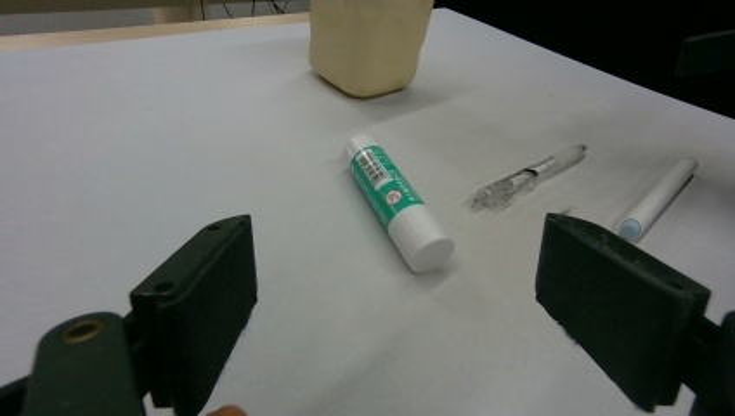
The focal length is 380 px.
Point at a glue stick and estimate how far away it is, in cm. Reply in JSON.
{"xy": [422, 241], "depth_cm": 18.6}
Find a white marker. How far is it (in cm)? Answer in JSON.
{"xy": [643, 214], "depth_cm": 25.5}
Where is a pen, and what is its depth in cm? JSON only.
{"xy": [496, 195], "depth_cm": 25.6}
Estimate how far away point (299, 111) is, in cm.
30.7
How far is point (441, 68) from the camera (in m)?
0.427
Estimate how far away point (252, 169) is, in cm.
24.2
